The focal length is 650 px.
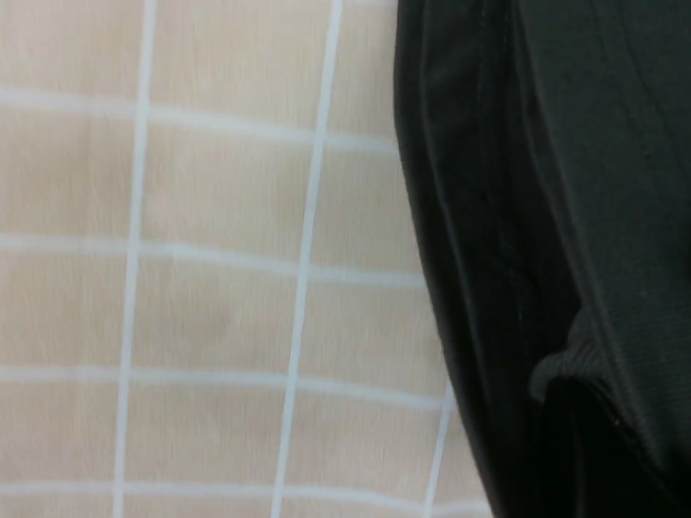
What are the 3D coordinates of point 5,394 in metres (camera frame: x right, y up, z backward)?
(-0.096, -0.038, -0.188)

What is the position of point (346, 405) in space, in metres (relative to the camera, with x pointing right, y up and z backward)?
(0.000, -0.044, -0.194)

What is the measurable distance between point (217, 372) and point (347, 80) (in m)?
0.090

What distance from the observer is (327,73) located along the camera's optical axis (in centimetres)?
16.9

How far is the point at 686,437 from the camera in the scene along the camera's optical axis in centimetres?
9.8

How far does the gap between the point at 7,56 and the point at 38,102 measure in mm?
12

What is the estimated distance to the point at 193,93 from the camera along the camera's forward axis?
6.65 inches

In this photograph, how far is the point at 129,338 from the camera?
0.185 m

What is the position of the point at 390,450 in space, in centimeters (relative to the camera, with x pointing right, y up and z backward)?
(1.4, -5.9, -19.9)

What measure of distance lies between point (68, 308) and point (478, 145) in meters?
0.118

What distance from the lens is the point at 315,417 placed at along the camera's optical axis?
0.194 meters

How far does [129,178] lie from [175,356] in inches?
2.03

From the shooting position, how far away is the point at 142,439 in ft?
0.635

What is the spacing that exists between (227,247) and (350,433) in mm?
68

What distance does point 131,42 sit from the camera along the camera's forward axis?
164 mm

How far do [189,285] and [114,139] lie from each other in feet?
0.142

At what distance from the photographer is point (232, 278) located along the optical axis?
0.182m

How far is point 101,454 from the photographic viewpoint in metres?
0.194
